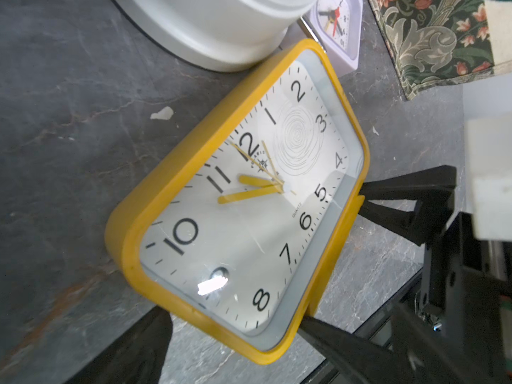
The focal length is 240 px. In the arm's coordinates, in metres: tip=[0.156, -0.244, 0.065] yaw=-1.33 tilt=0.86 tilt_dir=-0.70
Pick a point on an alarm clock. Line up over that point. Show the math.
Alarm clock: pixel (228, 232)
Spot straight below the gripper: (244, 290)
Error right in the picture ≈ -0.007 m
Error up in the picture ≈ 0.027 m
Picture right, in the arm's axes = (cos(yaw), sin(yaw)) = (cos(-1.33), sin(-1.33)) = (0.238, -0.971)
Picture up, in the arm's axes = (-sin(yaw), cos(yaw)) = (0.971, 0.238)
Move = error right · picture right + error up · picture up = -0.007 · (0.238, -0.971) + 0.027 · (0.971, 0.238) = (0.025, 0.013) m
Goal = tip + move = (0.156, -0.244) + (0.025, 0.013) = (0.181, -0.231) m
Length of the move = √(0.025² + 0.013²) = 0.028 m
Lined up before moving (within 0.02 m)? 0.028 ≥ 0.02, so no
